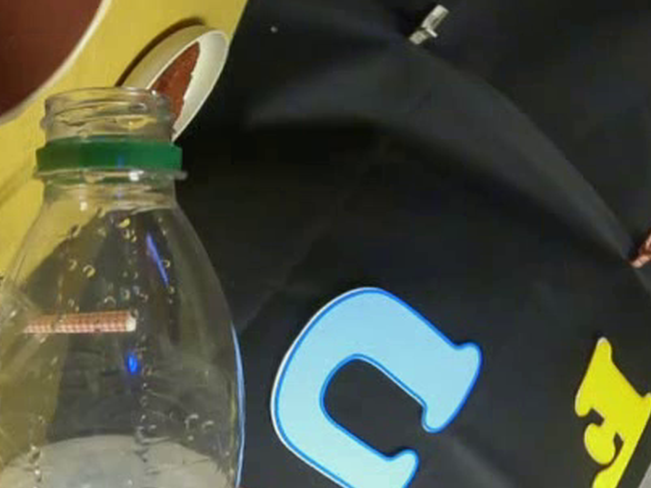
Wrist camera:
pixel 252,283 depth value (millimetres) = 710
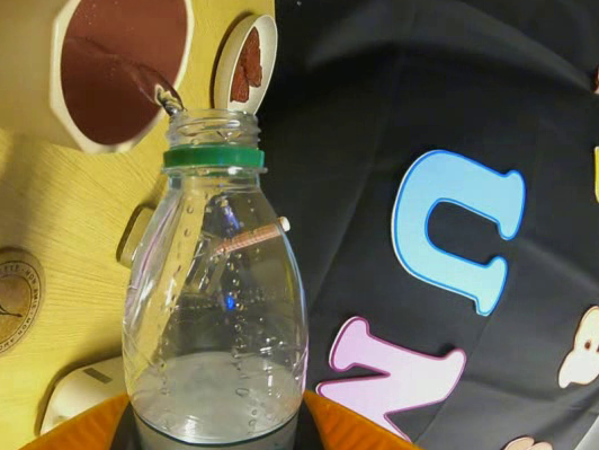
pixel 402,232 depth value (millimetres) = 677
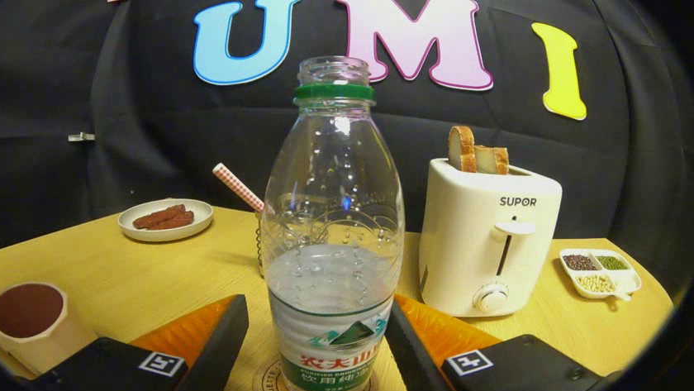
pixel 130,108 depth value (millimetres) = 663
